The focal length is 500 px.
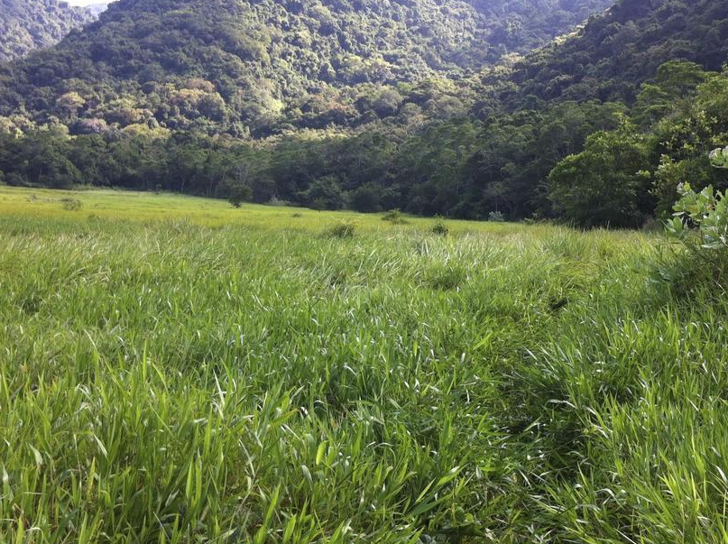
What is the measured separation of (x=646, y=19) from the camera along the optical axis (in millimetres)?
62850

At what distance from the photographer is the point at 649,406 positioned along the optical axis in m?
2.08

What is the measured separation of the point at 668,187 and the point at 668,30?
5138 centimetres

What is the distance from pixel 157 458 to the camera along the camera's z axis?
5.45 feet

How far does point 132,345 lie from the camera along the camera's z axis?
2.88 m

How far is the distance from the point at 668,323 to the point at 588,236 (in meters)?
7.08

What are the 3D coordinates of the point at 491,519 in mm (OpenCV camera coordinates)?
(520, 1001, 1991)

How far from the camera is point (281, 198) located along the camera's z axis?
6188 cm

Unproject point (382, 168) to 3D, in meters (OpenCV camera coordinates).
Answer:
(2.43, -12.74, 61.48)

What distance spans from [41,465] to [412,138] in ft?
219

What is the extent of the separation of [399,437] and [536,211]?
3945cm

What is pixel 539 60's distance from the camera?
72.3 m

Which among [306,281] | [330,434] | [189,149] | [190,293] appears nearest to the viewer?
[330,434]

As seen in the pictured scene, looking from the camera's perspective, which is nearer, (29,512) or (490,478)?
(29,512)

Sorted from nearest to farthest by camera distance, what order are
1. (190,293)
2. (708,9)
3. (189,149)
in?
(190,293)
(708,9)
(189,149)

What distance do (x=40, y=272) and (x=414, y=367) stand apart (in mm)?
3684

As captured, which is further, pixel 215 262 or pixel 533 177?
pixel 533 177

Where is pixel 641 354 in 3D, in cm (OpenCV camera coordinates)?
(160, 47, 272)

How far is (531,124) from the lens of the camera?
48.2 meters

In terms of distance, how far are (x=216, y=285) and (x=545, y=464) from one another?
11.2 feet

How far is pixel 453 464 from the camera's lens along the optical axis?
2123mm

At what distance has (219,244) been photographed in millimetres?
7967

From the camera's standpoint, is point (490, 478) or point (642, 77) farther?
point (642, 77)
